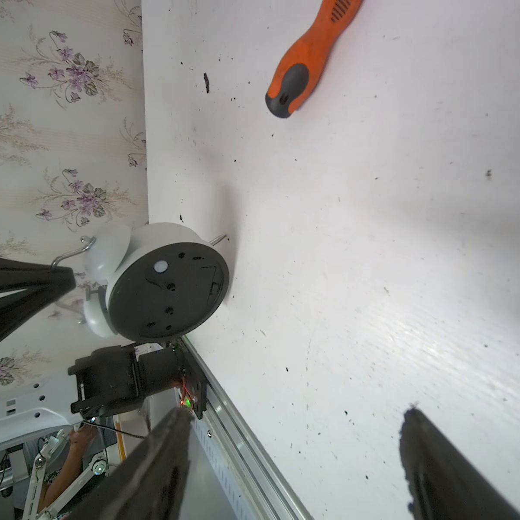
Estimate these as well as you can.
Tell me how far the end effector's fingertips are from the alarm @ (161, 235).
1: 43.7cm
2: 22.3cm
2
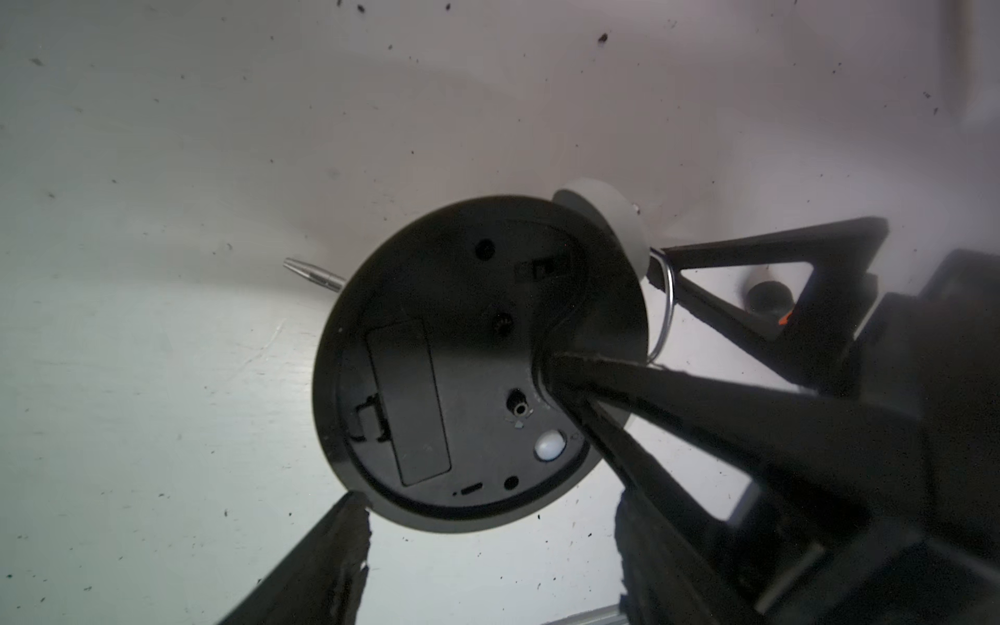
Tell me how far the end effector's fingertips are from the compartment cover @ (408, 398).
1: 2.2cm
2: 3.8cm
2
